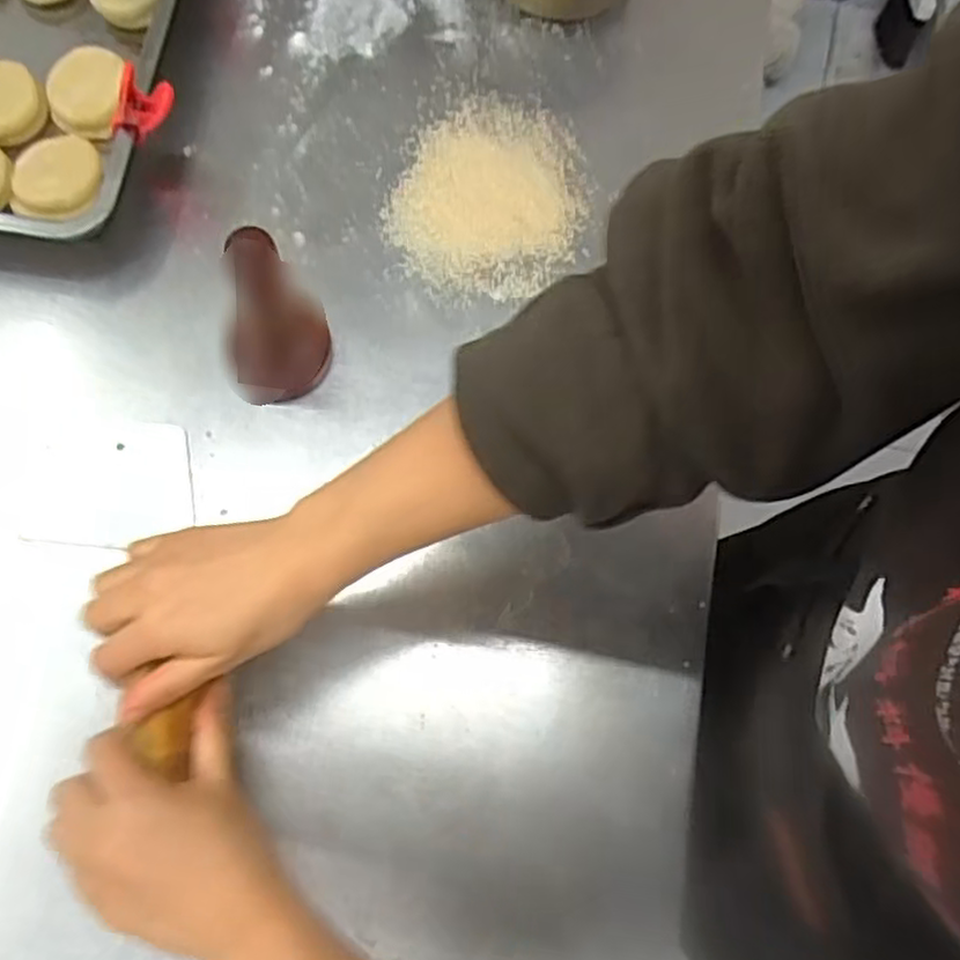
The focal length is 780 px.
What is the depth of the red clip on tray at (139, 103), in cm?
52.3
